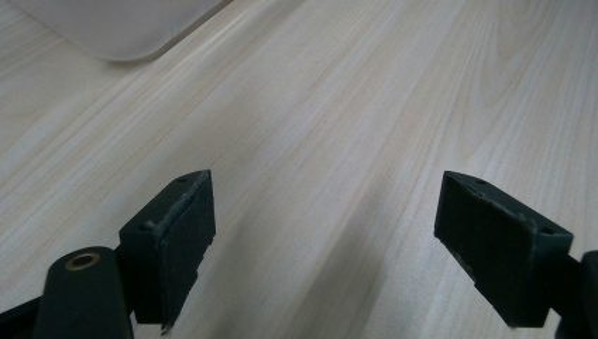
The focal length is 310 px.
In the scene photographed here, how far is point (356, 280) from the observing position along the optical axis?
0.119 m

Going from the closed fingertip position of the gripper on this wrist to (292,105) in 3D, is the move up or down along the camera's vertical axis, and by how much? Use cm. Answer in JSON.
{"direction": "up", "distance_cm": 3.9}

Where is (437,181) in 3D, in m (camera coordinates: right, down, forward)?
(0.065, 0.005, 0.143)

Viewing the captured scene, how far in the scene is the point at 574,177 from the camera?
15.3cm

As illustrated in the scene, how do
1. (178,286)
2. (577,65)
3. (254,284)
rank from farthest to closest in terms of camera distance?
(577,65) → (254,284) → (178,286)

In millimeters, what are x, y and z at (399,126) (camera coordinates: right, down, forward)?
(50, -22, 153)

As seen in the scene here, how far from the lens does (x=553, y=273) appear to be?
63mm

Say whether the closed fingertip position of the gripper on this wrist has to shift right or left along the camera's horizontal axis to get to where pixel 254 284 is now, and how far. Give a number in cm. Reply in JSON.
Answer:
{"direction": "left", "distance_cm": 2.6}

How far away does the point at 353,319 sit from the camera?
0.113m

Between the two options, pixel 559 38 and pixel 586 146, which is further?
pixel 559 38

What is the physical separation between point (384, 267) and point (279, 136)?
7.3cm

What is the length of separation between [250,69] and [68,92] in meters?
0.084

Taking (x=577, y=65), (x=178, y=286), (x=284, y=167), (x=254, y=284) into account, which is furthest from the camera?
(x=577, y=65)

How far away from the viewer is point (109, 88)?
0.467 feet

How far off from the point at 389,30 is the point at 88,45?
0.162 m

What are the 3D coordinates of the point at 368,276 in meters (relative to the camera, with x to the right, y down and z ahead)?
(0.027, 0.042, 0.121)

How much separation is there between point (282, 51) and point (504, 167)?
0.419ft

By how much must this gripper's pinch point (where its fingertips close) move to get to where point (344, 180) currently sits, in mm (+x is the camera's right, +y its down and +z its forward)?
(11, -3, 24)

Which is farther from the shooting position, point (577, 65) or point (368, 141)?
point (577, 65)

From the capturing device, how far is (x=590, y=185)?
0.152 meters

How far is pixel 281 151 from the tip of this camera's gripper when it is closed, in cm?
3.5

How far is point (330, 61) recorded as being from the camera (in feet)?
0.545

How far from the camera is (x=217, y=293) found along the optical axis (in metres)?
0.112

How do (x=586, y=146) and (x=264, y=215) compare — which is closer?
(x=264, y=215)

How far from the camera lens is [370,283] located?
0.120 m

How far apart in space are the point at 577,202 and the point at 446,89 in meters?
0.083

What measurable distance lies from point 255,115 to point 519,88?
15.2 cm
